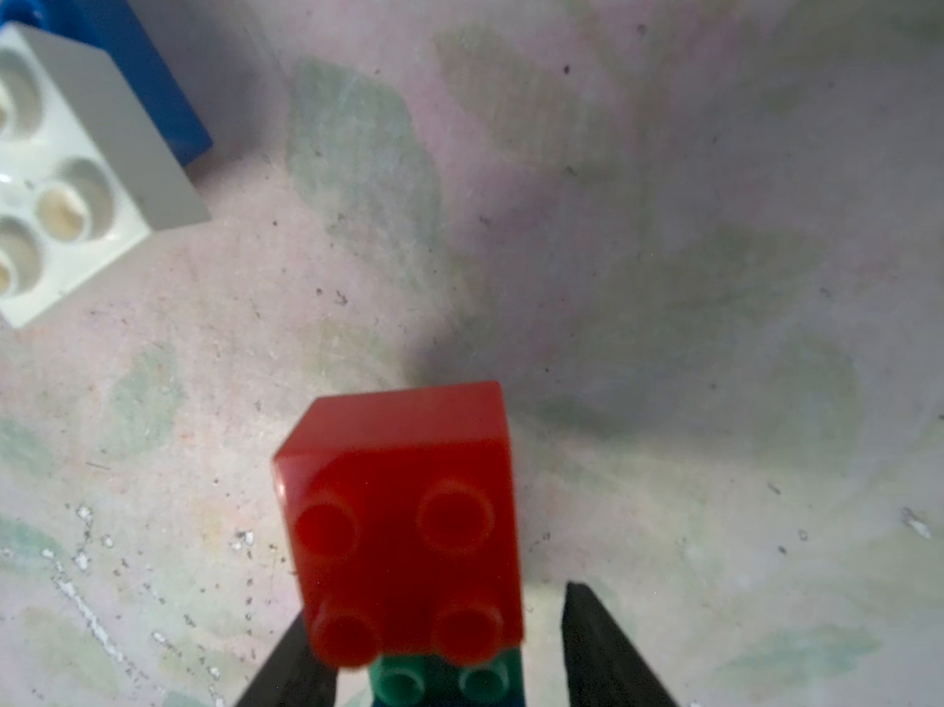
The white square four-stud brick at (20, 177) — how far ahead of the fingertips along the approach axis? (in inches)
The white square four-stud brick at (20, 177): 0.5 inches.
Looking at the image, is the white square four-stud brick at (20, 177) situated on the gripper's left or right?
Confirmed: left.
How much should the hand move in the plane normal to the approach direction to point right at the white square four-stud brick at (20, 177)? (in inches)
It's 2.6 inches left and 2.9 inches up in the gripper's frame.
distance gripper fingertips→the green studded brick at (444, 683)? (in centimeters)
Around 1.4 centimeters, I'd say.
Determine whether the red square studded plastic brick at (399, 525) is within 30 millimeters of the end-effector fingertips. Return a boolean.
False
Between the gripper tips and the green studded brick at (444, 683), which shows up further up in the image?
The gripper tips are further up in the image.
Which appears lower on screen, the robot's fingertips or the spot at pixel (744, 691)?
The spot at pixel (744, 691) is lower in the 2D image.
